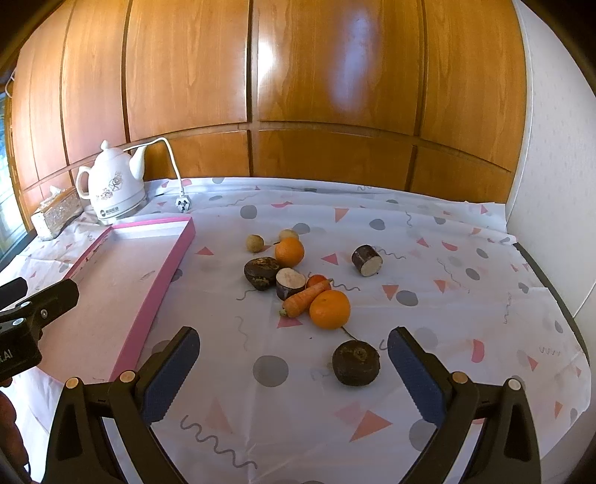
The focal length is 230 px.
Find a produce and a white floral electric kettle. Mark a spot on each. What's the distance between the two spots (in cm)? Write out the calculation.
Produce: at (261, 271), depth ≈ 25.9 cm
White floral electric kettle: at (116, 188), depth ≈ 37.8 cm
Offset across the image ≈ 39.2 cm
Depth offset = 37.8 − 25.9 = 11.9 cm
Distance = √(offset across the image² + depth offset²) = √(39.2² + 11.9²) = 41.0 cm
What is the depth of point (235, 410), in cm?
14.7
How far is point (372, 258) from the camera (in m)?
0.273
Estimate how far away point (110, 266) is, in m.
0.277
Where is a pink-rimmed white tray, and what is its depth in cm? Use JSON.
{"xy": [123, 276], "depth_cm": 26.0}
